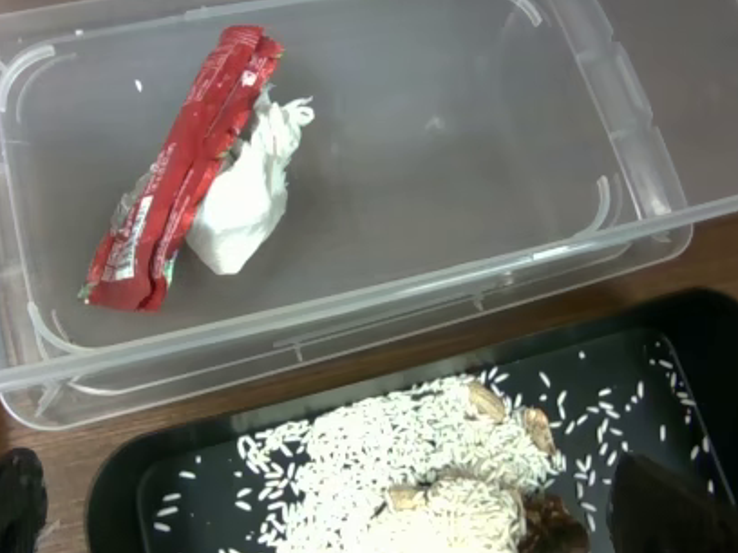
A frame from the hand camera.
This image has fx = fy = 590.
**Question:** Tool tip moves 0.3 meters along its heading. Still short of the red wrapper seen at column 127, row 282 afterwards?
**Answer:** Nope.

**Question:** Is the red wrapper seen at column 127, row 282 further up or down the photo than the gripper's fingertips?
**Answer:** Up.

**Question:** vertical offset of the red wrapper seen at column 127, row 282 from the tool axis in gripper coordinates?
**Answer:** Down 0.021 meters.

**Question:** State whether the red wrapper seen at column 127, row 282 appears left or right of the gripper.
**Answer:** Left.

